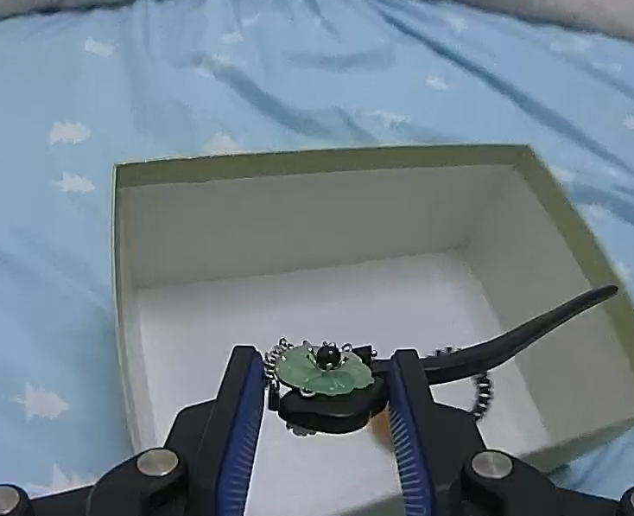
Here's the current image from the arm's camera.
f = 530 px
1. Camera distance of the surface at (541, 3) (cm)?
about 67.8 cm
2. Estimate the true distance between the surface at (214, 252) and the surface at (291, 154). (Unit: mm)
about 84 mm
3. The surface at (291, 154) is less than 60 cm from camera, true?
yes
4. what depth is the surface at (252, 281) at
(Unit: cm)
about 34.3 cm
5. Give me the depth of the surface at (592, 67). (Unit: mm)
about 629 mm
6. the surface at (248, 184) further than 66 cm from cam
no
